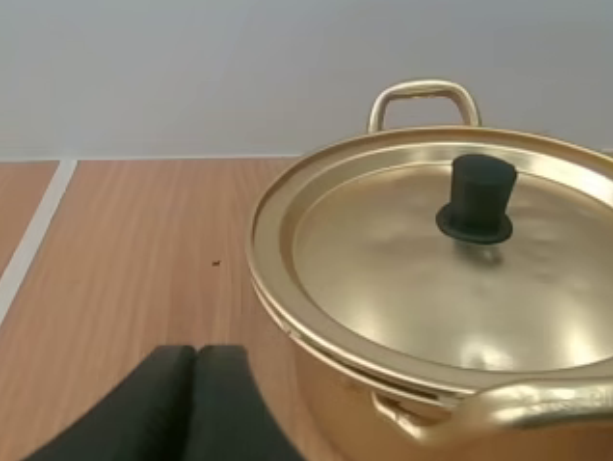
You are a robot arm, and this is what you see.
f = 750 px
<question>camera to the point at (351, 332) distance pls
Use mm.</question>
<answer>236 millimeters</answer>
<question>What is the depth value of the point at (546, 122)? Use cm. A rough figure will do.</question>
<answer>47 centimeters</answer>
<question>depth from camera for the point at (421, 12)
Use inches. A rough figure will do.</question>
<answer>17 inches</answer>
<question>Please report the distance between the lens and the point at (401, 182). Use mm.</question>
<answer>314 millimeters</answer>
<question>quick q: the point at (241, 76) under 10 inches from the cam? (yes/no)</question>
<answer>no</answer>
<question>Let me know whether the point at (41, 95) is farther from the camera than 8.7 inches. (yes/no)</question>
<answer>yes</answer>
